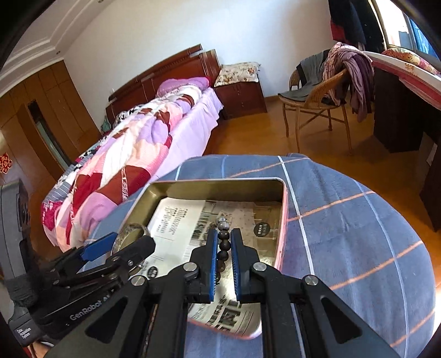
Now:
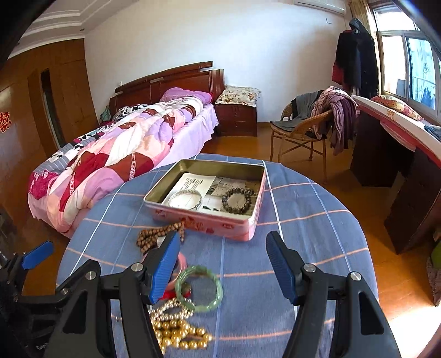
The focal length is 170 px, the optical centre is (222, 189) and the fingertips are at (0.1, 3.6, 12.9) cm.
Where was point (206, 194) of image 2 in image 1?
[192, 237]
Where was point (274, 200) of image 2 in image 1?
[306, 239]
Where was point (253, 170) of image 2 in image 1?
[262, 186]
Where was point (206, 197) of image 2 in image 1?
[192, 244]
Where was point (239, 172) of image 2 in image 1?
[241, 190]
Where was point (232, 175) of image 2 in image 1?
[231, 194]
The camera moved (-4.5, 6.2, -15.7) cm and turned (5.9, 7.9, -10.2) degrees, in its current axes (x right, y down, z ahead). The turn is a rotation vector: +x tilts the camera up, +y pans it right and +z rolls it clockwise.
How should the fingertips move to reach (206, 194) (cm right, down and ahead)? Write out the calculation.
In image 1: (192, 237)
Lens distortion: small
Corrected for the turn = (192, 237) rotated by (-5.9, -7.9, 10.2) degrees = (155, 250)
Parallax in y = 250 − 194 = 56 px
Pixels from centre = 250 − 189 = 61 px
Depth = (focal length × move down − pixels from centre × move ahead) / parallax = (170 × 6.2 − 61 × (-15.7)) / 56 = (1054 − (-957.7)) / 56 = 2011.7 / 56 = 35.9 cm
Right of the camera ≈ -3.3 cm
Down from the camera ≈ 0.9 cm
Offset = (right, down, depth) − fingertips = (-3.3, 0.9, 35.9) − (0.1, 3.6, 12.9) = (-3.4, -2.7, 23.0) cm
Between the fingers? no
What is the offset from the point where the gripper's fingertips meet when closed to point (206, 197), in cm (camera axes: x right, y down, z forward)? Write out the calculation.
In image 1: (192, 244)
Lens distortion: small
Corrected for the turn = (192, 244) rotated by (-5.9, -7.9, 10.2) degrees = (154, 258)
Parallax in y = 258 − 197 = 61 px
Pixels from centre = 258 − 189 = 69 px
Depth = (focal length × move down − pixels from centre × move ahead) / parallax = (170 × 6.2 − 69 × (-15.7)) / 61 = (1054 − (-1083.3)) / 61 = 2137.3 / 61 = 35.0 cm
Right of the camera = (x − centre x) × depth / focal length = (206 − 222) × 35.0 / 170 = -3.3 cm
Down from the camera = (y − centre y) × depth / focal length = (197 − 189) × 35.0 / 170 = 1.6 cm
Offset = (right, down, depth) − fingertips = (-3.3, 1.6, 35.0) − (0.1, 3.6, 12.9) = (-3.4, -2.0, 22.1) cm
Between the fingers? no
